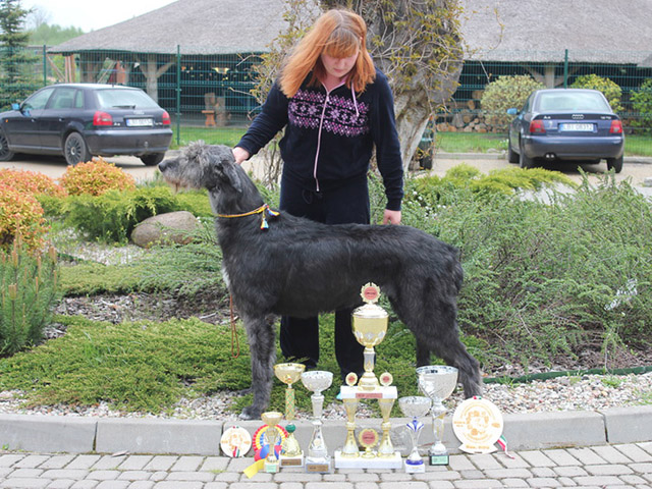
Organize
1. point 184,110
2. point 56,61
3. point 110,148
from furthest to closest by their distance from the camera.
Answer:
point 56,61, point 184,110, point 110,148

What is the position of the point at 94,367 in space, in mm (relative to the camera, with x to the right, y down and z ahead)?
(-1550, 821, 4805)

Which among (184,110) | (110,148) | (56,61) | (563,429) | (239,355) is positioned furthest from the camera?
(56,61)

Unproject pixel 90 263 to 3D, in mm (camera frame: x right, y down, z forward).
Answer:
(-2508, 200, 7641)

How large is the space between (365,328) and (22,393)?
230 centimetres

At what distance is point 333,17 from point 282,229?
128 cm

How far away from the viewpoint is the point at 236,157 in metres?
4.49

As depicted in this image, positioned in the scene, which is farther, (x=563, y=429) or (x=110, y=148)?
(x=110, y=148)

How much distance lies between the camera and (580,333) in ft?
17.5

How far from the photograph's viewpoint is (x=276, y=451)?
3.85 meters

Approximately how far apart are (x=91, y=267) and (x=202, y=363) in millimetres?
3005

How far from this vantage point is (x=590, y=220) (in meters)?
6.49

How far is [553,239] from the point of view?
602 cm

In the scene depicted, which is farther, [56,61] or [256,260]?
[56,61]

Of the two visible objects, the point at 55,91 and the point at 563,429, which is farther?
the point at 55,91

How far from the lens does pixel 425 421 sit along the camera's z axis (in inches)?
166

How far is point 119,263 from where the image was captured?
298 inches

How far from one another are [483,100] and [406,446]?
863 inches

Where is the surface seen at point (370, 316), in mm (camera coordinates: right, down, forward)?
(244, 395, 3949)

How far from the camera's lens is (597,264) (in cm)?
561

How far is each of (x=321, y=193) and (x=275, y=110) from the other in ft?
2.01

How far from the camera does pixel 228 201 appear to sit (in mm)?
4285

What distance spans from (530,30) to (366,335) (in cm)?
2688
